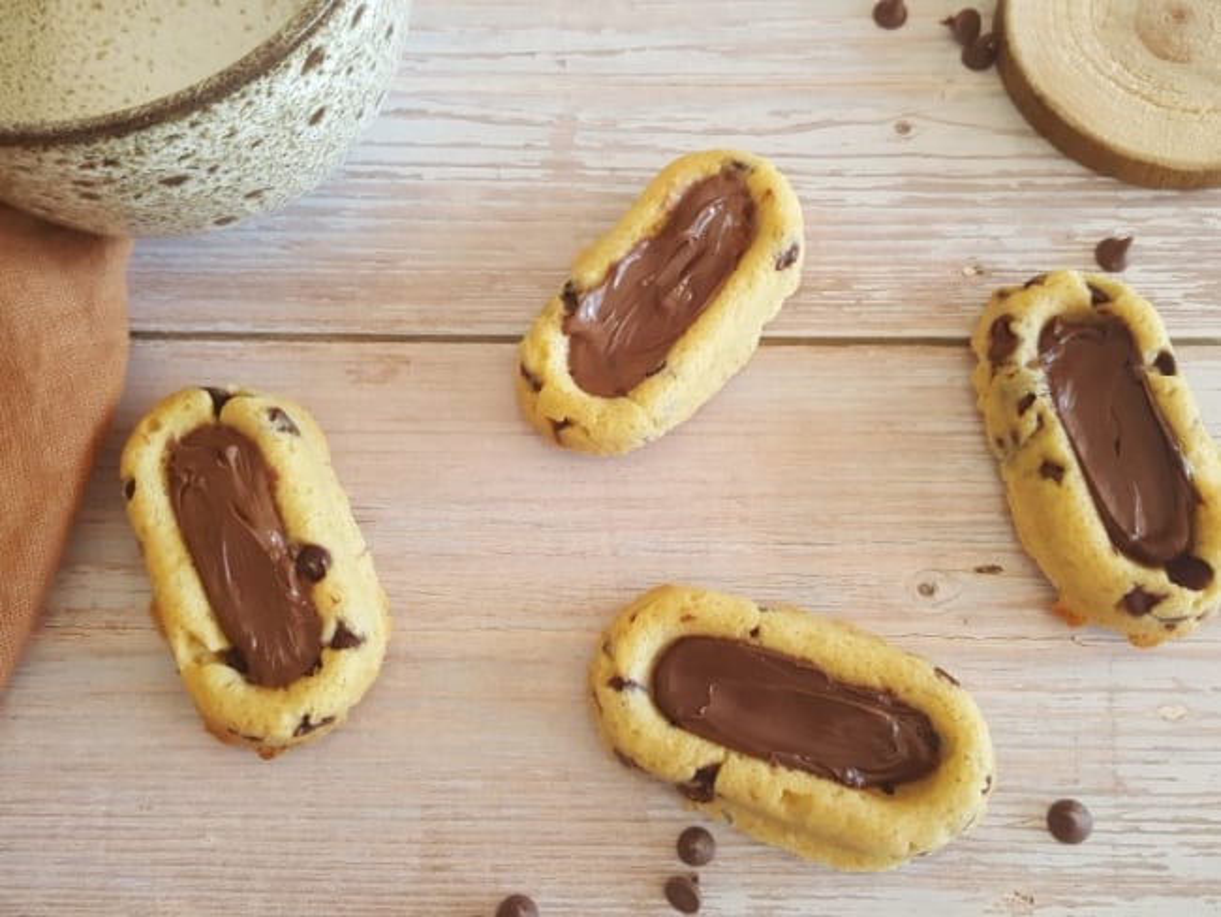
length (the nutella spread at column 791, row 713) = 5.9 cm
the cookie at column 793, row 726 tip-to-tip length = 8.2 cm
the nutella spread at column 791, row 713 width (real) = 2.0 cm
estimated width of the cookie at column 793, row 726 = 4.5 cm
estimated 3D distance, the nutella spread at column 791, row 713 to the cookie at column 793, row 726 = 0.3 cm
